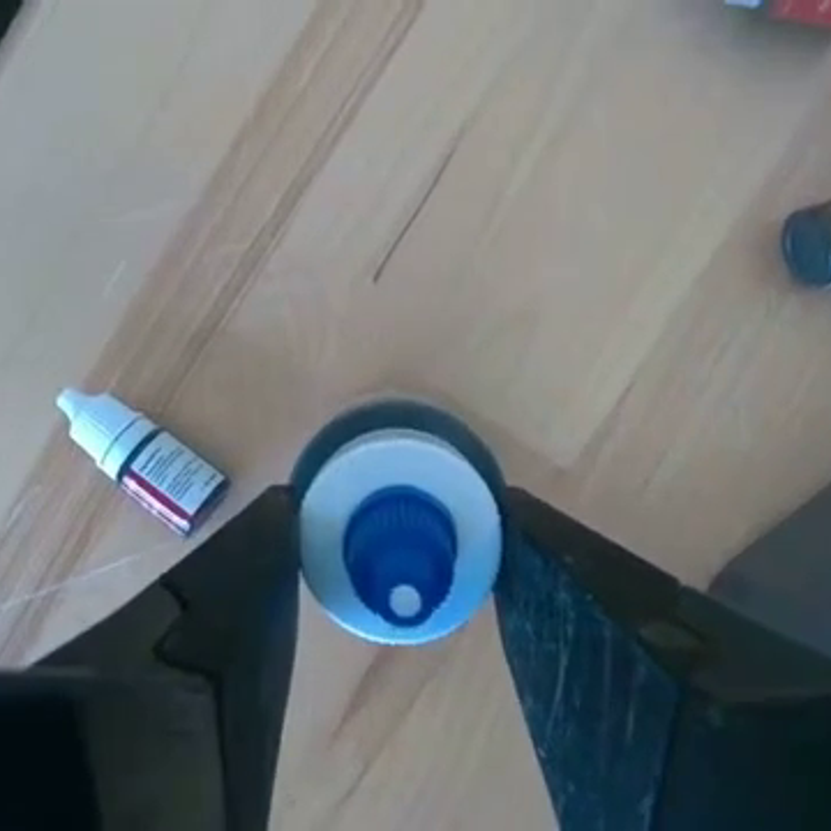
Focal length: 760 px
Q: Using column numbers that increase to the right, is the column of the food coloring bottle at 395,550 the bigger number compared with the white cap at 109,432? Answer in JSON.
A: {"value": "yes"}
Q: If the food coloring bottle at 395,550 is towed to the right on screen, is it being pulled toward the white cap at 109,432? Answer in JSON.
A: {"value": "no"}
